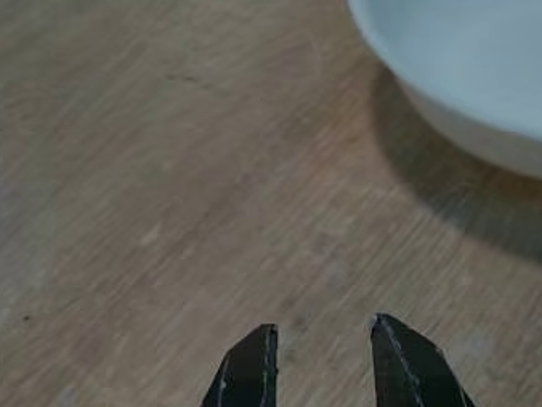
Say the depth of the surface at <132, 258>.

Roughly 19.9 centimeters from the viewpoint.

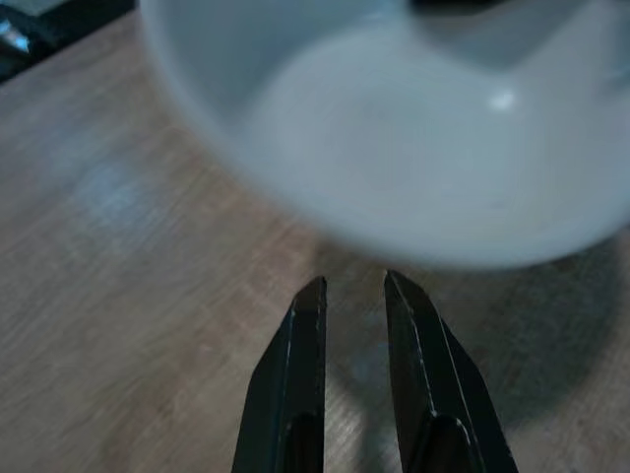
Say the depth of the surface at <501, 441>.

Roughly 6.2 centimeters from the viewpoint.

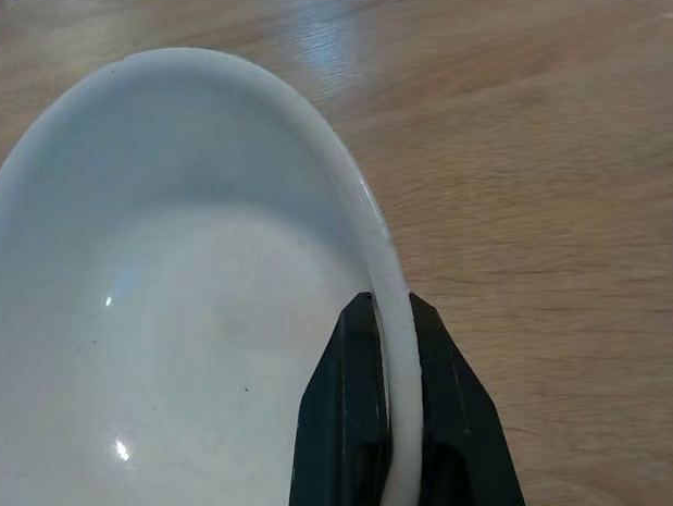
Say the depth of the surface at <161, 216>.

Roughly 13.1 centimeters from the viewpoint.

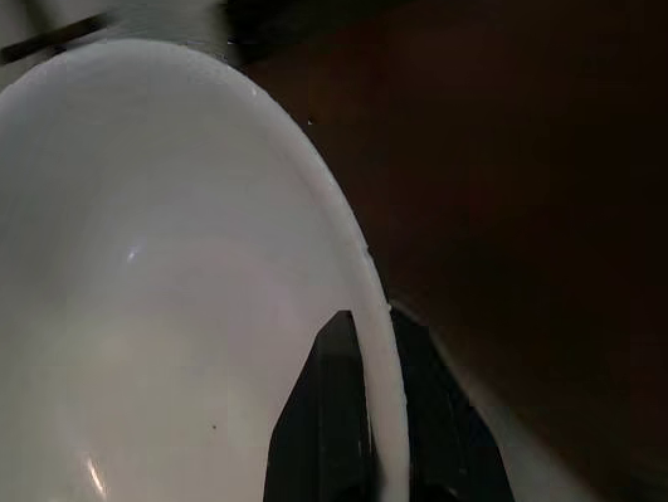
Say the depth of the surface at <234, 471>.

Roughly 12.0 centimeters from the viewpoint.

